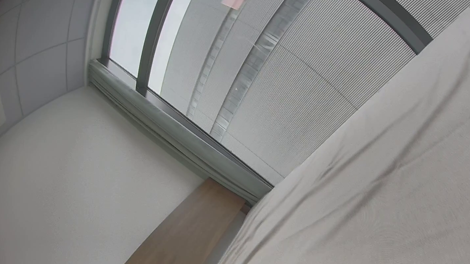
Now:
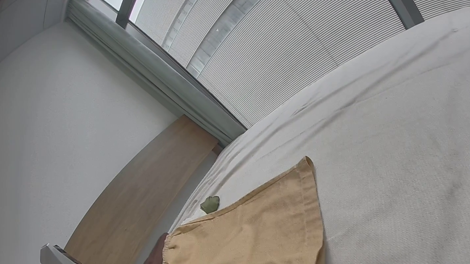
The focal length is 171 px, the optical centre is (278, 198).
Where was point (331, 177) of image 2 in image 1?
out of view
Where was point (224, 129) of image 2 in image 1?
[251, 190]
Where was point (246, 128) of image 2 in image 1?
[272, 185]
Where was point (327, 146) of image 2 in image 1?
[372, 246]
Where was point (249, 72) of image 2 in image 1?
[267, 130]
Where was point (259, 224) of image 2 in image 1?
out of view
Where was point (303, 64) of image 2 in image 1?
[320, 114]
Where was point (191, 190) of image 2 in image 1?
[220, 254]
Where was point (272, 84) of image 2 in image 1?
[293, 140]
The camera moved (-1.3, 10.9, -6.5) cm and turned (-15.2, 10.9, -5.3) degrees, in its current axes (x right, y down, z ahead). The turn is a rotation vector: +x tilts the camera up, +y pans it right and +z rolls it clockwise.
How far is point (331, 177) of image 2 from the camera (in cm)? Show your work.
In image 1: out of view, so can't triangulate
Estimated depth ≈ 24.1 cm
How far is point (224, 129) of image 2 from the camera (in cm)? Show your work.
In image 1: (251, 190)
Lens distortion: too large to triangulate
Estimated depth ≈ 129.3 cm
